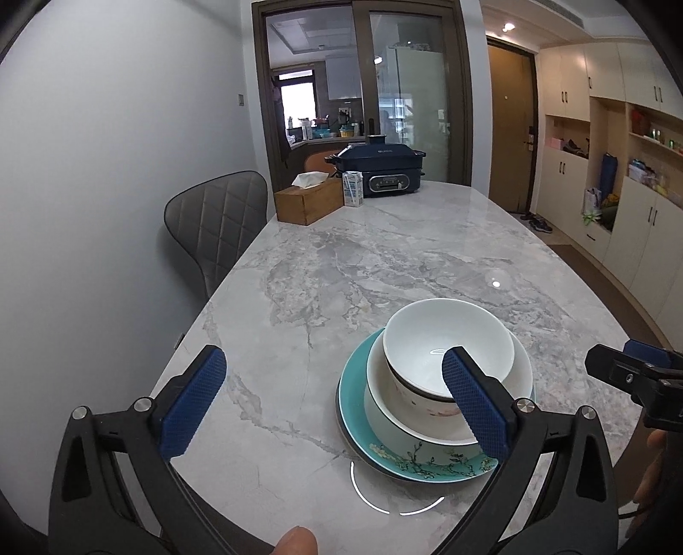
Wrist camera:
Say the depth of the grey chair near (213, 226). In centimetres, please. 89.2cm
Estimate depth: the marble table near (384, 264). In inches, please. 20.1in
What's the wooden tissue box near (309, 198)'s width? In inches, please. 3.9in
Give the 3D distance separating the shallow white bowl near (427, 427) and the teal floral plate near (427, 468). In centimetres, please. 3.9cm
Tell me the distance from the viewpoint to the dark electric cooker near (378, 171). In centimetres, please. 84.9cm
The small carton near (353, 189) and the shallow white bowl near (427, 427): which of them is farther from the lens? The small carton
